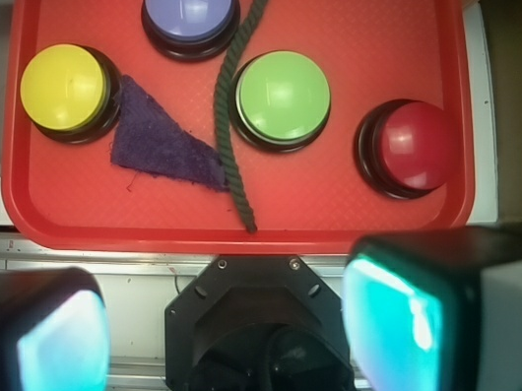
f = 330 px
> check: width of the pale green dome button at pixel (281,97) < 0.06m?
no
